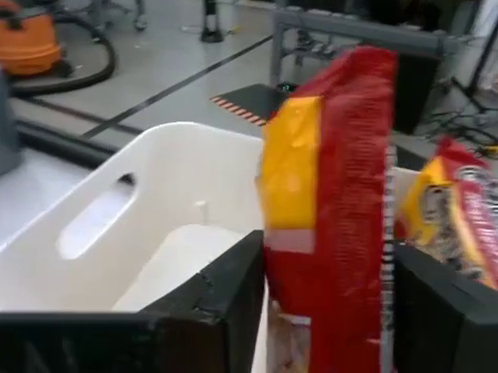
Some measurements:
How far is the red Maruchan noodle packet at pixel x=325, y=181 from where the fingertips are?
Answer: 3.8 centimetres.
